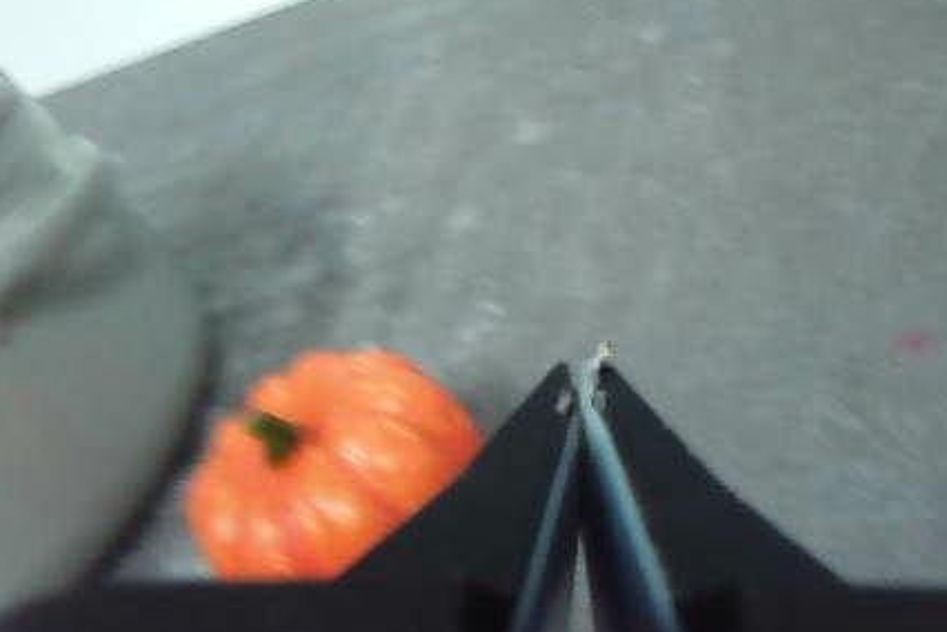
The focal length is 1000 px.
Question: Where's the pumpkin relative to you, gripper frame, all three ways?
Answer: left by 6.2 centimeters, down by 8.8 centimeters, forward by 11.3 centimeters

